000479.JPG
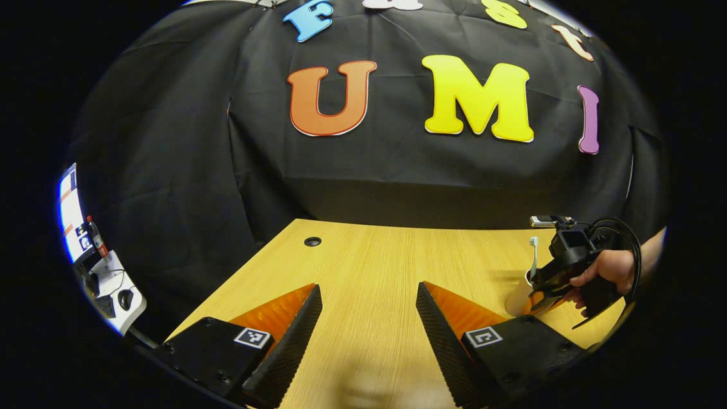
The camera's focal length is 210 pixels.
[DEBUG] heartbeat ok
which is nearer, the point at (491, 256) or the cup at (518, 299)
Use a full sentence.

Checking the point at (491, 256) against the cup at (518, 299), the one with less depth is the cup at (518, 299).

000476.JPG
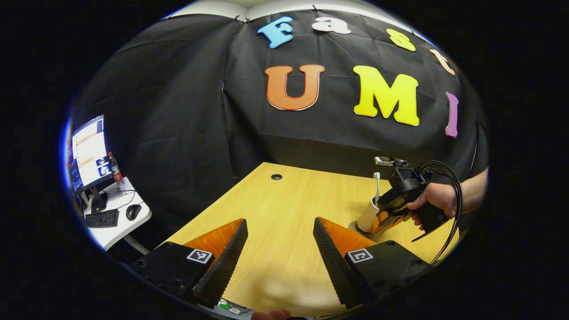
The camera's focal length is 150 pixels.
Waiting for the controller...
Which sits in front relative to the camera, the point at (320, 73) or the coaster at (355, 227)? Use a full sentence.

Of the point at (320, 73) and the coaster at (355, 227), the shallower in depth is the coaster at (355, 227).

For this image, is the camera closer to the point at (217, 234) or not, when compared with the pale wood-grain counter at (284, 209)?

yep

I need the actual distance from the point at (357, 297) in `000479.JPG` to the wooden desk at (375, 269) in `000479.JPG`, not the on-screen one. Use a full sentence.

The point at (357, 297) in `000479.JPG` and the wooden desk at (375, 269) in `000479.JPG` sit about 3.9 inches from each other.

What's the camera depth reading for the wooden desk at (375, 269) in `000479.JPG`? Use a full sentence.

The wooden desk at (375, 269) in `000479.JPG` lies at roughly 18.0 inches from the camera.

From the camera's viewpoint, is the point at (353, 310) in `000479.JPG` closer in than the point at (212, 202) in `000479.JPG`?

yep

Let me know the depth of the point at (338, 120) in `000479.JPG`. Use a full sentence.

The point at (338, 120) in `000479.JPG` lies at roughly 23.0 inches from the camera.

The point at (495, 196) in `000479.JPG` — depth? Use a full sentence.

The point at (495, 196) in `000479.JPG` sits 22.0 inches from the camera.

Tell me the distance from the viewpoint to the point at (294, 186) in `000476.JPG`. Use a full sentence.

The depth of the point at (294, 186) in `000476.JPG` is 22.6 inches.

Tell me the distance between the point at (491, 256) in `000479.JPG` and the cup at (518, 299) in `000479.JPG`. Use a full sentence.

A string stretched from the point at (491, 256) in `000479.JPG` to the cup at (518, 299) in `000479.JPG` would measure 8.3 inches.

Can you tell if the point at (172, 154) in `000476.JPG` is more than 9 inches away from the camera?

yep

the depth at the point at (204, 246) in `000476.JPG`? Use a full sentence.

The point at (204, 246) in `000476.JPG` sits 3.2 inches from the camera.

